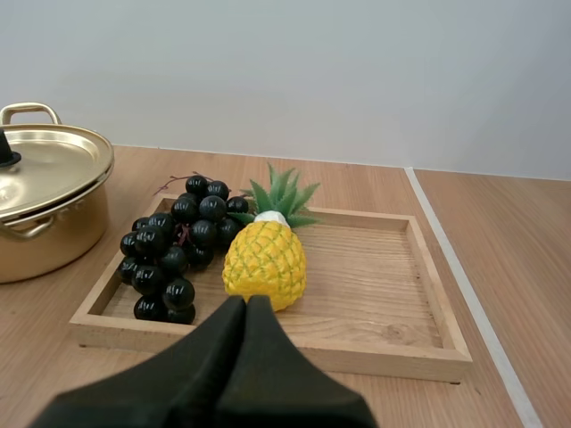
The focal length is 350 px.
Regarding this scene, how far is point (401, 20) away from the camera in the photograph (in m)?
0.378

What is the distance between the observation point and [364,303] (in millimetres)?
271

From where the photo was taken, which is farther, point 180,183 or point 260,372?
point 180,183

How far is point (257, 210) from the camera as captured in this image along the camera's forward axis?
305 mm

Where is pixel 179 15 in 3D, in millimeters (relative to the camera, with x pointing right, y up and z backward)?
(-122, 228, -386)

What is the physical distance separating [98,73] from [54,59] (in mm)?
52

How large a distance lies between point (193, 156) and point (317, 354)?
0.336m

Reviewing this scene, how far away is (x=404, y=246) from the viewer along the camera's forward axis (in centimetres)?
32.9

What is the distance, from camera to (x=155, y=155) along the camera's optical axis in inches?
18.39

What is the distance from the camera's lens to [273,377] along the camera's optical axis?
0.062m

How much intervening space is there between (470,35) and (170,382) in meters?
0.458

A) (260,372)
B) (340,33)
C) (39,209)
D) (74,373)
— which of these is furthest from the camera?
(340,33)

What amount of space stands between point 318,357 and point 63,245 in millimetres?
220

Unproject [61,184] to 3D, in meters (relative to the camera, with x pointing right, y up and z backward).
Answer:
(-0.179, 0.026, -0.270)

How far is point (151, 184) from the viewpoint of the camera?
41.0cm

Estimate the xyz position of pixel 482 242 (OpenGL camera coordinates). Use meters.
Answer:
(0.201, -0.026, -0.356)

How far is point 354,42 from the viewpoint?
393 millimetres

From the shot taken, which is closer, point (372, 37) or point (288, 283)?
point (288, 283)

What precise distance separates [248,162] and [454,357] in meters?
0.337

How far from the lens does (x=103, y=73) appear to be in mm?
428

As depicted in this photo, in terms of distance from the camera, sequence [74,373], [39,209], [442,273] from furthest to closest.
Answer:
[442,273] → [39,209] → [74,373]

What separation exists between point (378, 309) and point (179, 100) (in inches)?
13.91

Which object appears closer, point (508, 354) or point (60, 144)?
point (508, 354)
